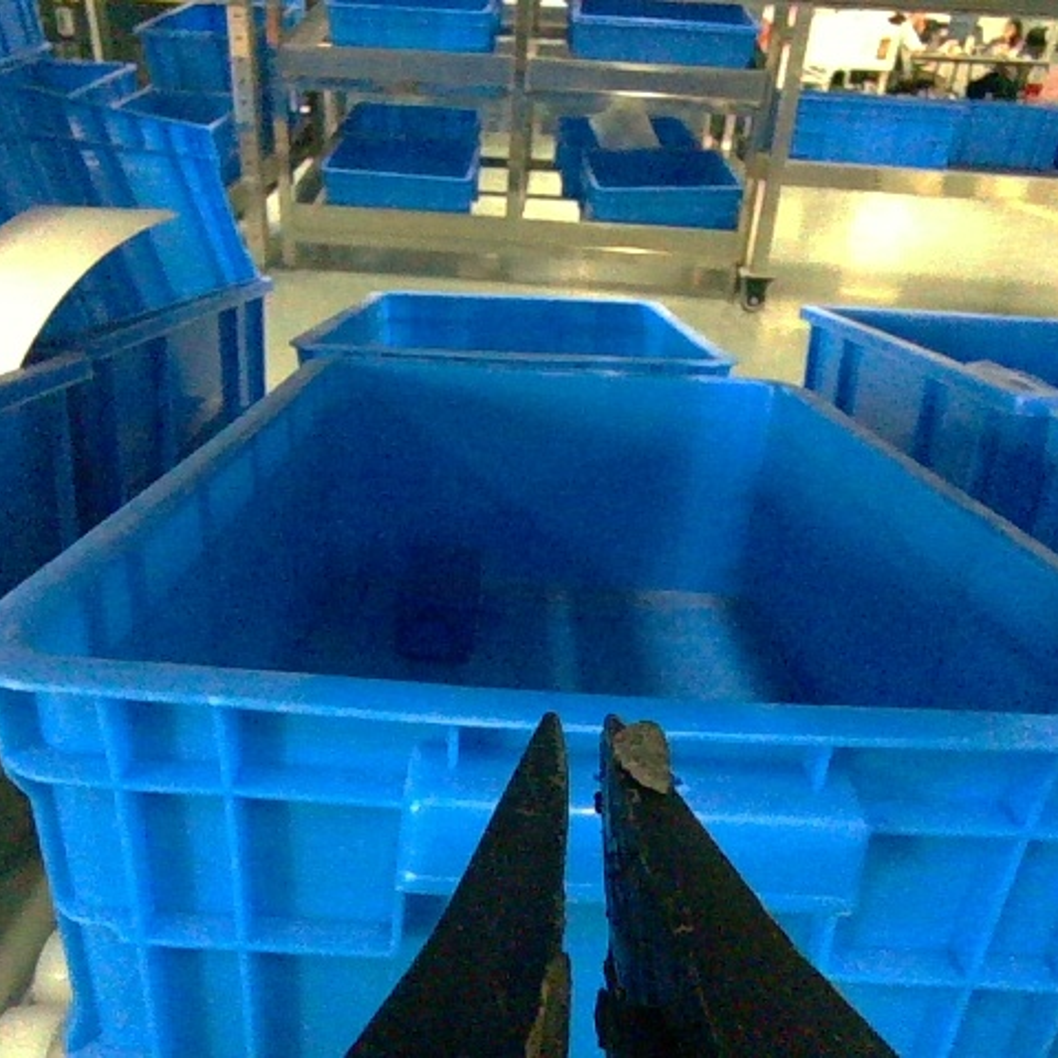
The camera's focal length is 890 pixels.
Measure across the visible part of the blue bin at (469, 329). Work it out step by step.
Real size: about 32.3 cm
Endpoints: (318, 326), (700, 336)
Apparent size = sqrt((700 - 318)^2 + (336 - 326)^2) = 382 px
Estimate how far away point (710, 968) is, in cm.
6.5
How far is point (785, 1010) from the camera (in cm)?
6.3
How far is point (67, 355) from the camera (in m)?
0.540
